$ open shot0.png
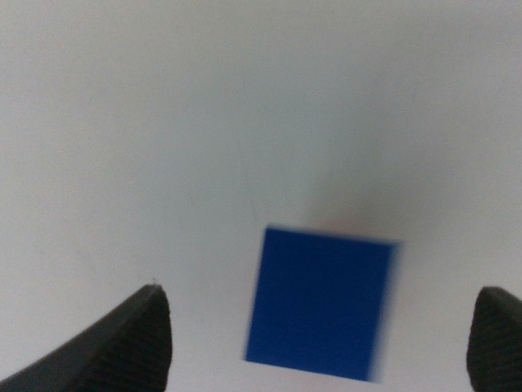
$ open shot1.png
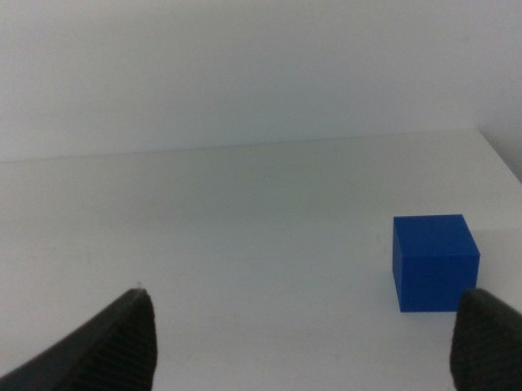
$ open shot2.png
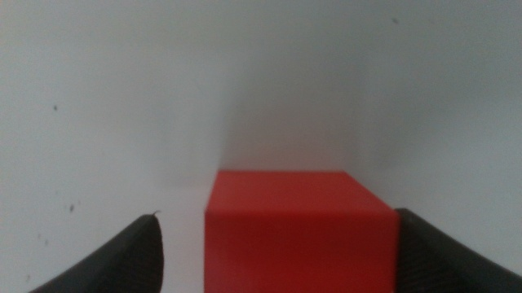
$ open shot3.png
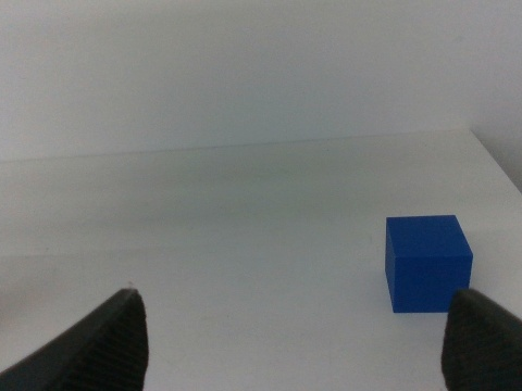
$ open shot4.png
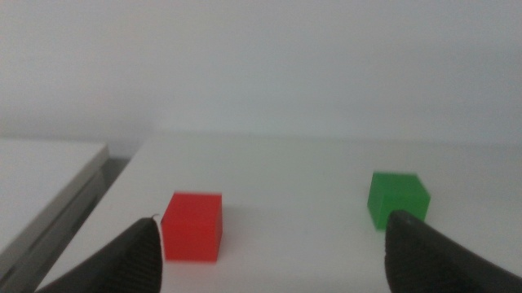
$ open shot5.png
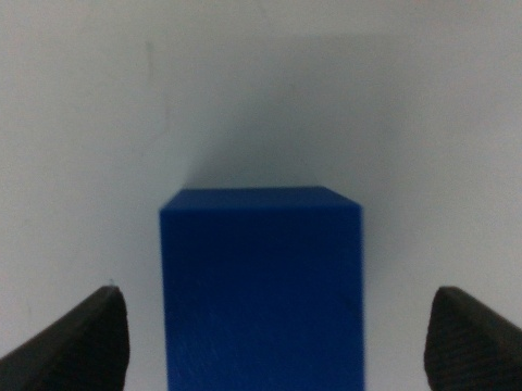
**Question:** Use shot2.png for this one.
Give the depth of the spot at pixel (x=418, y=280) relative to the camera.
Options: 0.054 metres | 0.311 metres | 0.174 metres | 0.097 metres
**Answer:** 0.097 metres

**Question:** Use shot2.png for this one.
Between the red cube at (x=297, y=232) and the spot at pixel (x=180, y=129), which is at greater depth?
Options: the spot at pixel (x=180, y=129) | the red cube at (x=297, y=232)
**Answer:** the spot at pixel (x=180, y=129)

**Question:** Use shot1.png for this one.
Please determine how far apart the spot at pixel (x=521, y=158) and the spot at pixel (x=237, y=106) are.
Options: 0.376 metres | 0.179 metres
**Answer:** 0.376 metres

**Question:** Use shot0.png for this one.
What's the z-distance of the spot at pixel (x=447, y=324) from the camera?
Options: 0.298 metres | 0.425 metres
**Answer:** 0.298 metres

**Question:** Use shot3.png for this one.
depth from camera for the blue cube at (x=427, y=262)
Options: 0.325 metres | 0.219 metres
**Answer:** 0.325 metres

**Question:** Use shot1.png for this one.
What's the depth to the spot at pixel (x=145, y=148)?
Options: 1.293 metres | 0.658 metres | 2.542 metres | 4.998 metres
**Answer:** 0.658 metres

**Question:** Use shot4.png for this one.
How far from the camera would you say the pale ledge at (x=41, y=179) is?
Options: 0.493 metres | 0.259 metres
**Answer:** 0.493 metres

